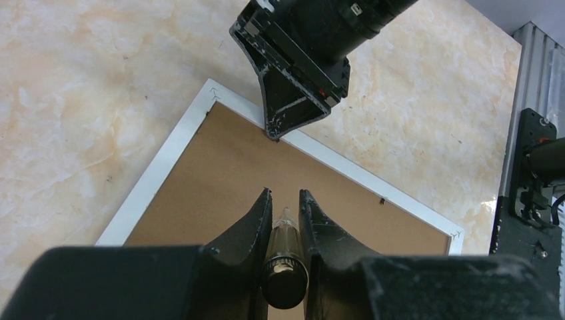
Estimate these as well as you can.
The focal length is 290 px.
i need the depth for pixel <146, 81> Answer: 0.292 meters
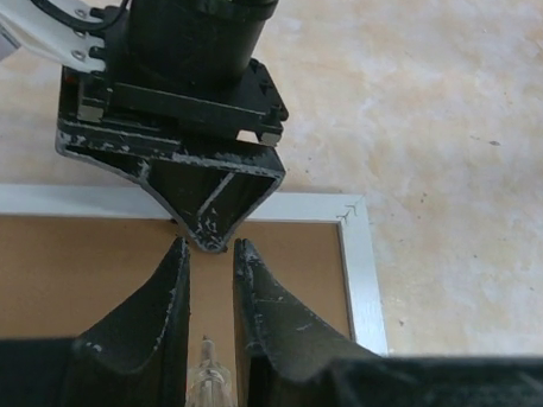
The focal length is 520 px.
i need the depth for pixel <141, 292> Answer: 0.104 meters
